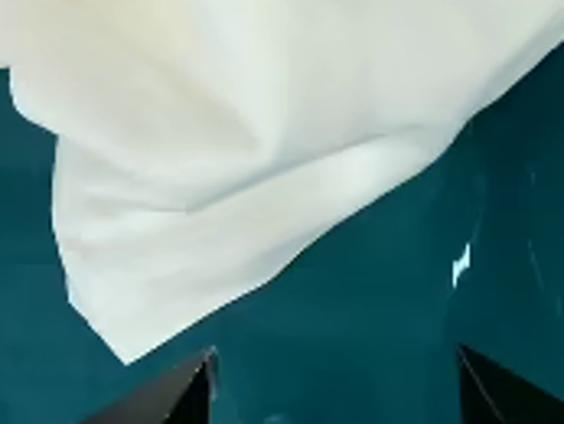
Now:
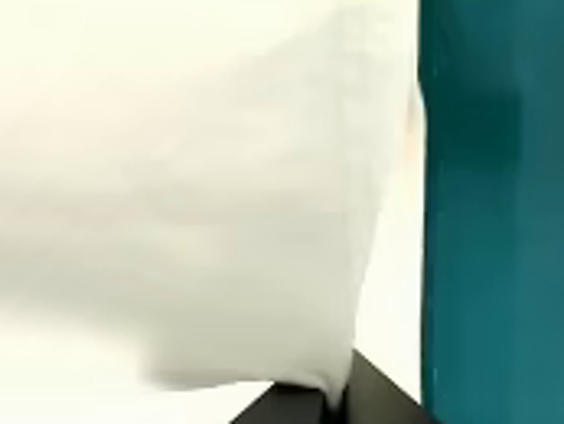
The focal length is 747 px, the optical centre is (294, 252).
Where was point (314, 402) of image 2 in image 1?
on the gripper
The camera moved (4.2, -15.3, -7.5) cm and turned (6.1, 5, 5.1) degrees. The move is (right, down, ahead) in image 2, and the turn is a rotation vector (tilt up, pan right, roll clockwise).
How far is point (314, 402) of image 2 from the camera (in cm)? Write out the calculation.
In image 1: it moves with the camera, so can't triangulate
Depth ~ 13.7 cm
